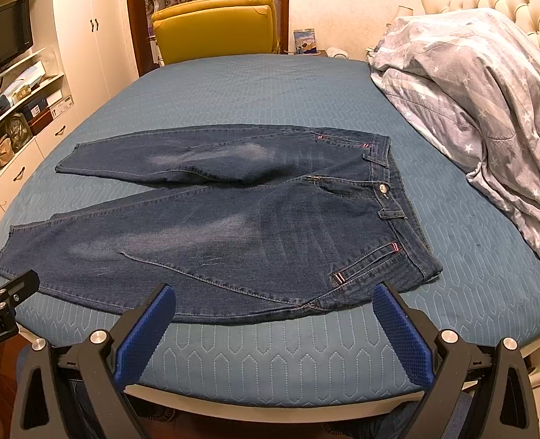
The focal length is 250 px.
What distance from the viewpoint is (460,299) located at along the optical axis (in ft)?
0.901

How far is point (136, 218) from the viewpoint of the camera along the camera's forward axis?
382 mm

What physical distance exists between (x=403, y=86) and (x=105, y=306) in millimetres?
1015

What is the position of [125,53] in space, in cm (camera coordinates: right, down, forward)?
(-133.4, -149.8, 153.0)

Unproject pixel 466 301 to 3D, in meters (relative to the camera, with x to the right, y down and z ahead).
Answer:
(0.304, 0.129, 0.270)

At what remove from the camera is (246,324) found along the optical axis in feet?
0.906

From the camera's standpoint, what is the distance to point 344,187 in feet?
1.255

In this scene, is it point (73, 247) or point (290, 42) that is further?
point (290, 42)

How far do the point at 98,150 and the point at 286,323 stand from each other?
67.4 centimetres

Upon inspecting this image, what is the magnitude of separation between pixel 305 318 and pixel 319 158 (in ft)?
0.974

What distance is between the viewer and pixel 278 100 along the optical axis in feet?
2.413

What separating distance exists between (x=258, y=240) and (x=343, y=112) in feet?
1.807

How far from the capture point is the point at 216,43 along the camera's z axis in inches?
48.92

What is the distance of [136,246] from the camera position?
346 mm

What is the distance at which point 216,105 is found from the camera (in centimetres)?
71.5

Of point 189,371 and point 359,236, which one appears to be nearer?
point 189,371
